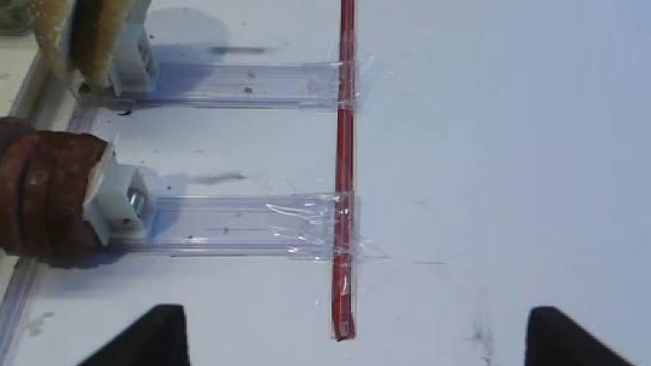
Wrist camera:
**Question:** Sliding the patties at [29, 188] straight sideways out of the frame, which way is the longer trip, right or left?
**Answer:** Right.

**Question:** Is it wrong to say the patties at [29, 188] isn't to the right of the red strip at [346, 120]?
**Answer:** No.

